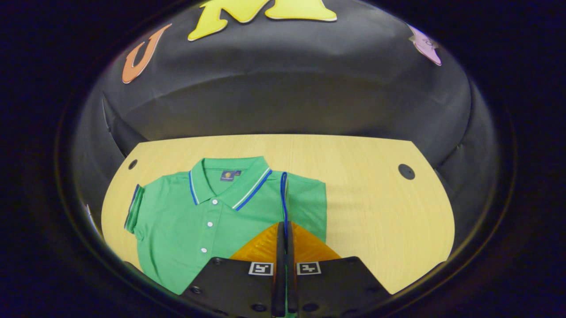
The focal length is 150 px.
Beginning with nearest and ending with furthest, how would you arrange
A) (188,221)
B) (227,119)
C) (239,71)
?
1. (188,221)
2. (239,71)
3. (227,119)

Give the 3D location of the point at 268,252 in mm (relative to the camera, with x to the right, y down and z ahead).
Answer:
(-11, 74, 84)

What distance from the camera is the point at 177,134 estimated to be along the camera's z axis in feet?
1.247

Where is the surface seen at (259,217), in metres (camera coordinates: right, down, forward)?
(-0.038, 0.100, 0.209)

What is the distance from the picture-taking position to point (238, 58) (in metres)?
0.213

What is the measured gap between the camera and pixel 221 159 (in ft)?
0.991

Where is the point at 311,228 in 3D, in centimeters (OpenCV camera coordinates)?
(4.3, 11.3, 19.3)

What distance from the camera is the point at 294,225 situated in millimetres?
132

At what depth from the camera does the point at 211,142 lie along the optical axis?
0.365 m

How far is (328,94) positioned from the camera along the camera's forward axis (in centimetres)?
28.2

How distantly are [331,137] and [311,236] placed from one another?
0.318m

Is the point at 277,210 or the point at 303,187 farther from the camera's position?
the point at 303,187

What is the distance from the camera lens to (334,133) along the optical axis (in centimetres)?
37.7

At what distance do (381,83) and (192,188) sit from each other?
19.66 inches

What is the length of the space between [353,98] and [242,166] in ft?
1.029

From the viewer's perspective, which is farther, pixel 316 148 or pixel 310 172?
pixel 316 148

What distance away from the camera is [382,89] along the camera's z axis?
242 millimetres

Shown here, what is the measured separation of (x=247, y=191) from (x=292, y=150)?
15.3 centimetres

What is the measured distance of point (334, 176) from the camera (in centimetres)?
26.8

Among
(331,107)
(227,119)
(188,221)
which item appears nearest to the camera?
(188,221)

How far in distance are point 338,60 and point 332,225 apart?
357 mm

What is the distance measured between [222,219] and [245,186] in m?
0.081

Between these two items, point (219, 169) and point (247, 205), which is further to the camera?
point (219, 169)
